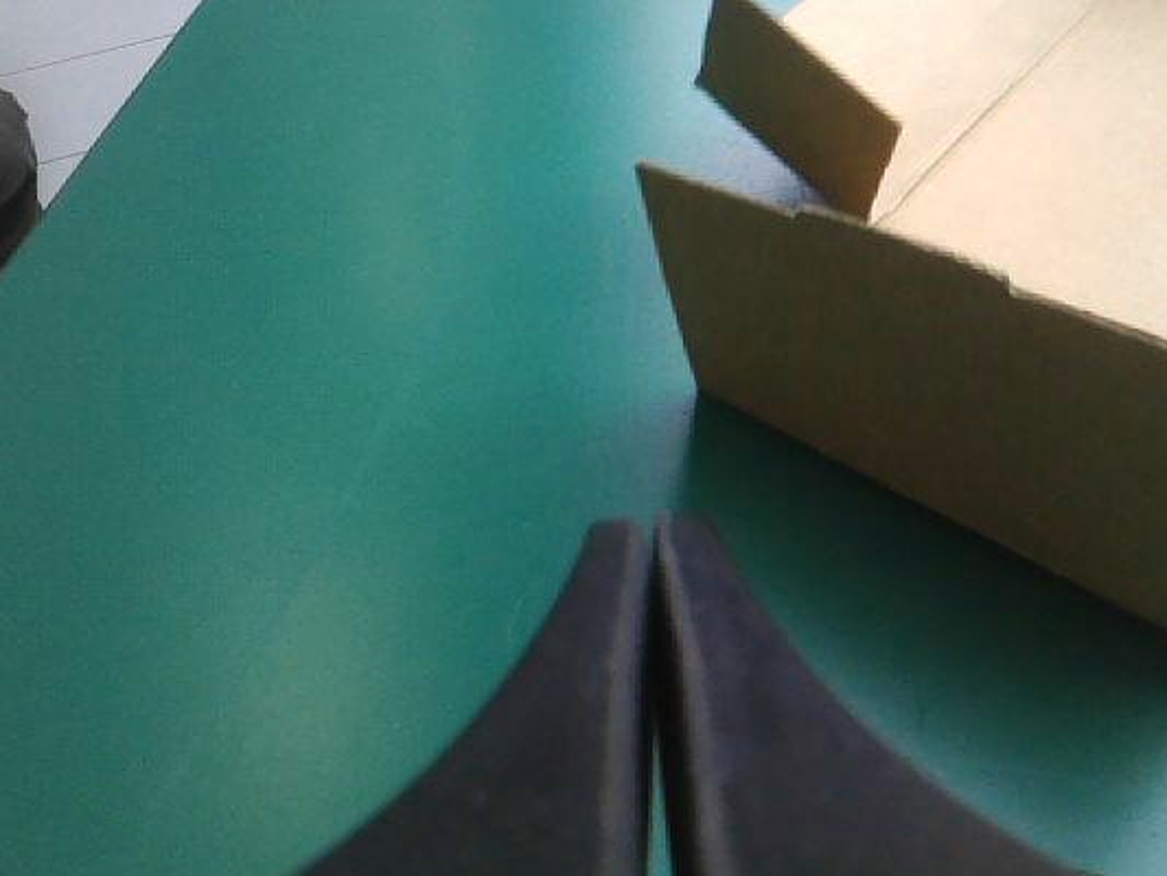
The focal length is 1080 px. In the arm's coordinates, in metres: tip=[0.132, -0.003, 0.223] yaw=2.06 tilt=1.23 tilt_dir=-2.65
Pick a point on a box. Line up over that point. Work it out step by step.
Box: pixel (979, 390)
Going straight down, the gripper lands: below the picture
Offset right in the picture ≈ 0.086 m
Offset up in the picture ≈ 0.127 m
Picture right, in the arm's axes = (cos(yaw), sin(yaw)) = (cos(2.06), sin(2.06)) = (-0.470, 0.883)
Picture up, in the arm's axes = (-sin(yaw), cos(yaw)) = (-0.883, -0.470)
Move = offset right × picture right + offset up × picture up = 0.086 × (-0.470, 0.883) + 0.127 × (-0.883, -0.470) = (-0.153, 0.016) m
Target = tip + move = (0.132, -0.003) + (-0.153, 0.016) = (-0.021, 0.013) m
Distance to move = √((-0.153)² + 0.016²) = 0.154 m
Lined up already (within 0.02 m)? 0.154 ≥ 0.02, so no
